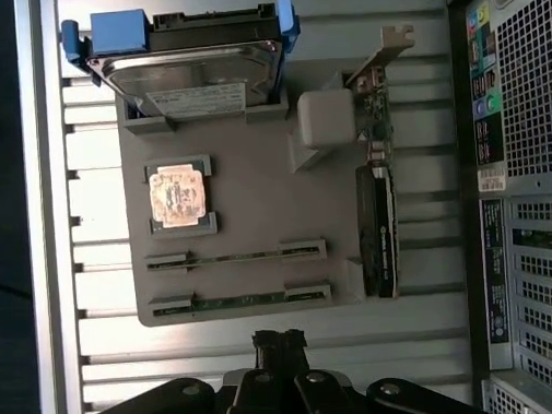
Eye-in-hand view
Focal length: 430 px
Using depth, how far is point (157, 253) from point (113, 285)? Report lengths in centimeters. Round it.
It comes to 5 cm.
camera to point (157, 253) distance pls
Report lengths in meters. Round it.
It's roughly 0.35 m from the lens.
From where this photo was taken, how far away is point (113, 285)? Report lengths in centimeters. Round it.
Point (113, 285) sits about 36 cm away.
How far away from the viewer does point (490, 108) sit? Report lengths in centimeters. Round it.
Around 34 cm.
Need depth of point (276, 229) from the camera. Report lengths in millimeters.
It's about 360 mm away.
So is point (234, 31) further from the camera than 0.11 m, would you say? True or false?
True.
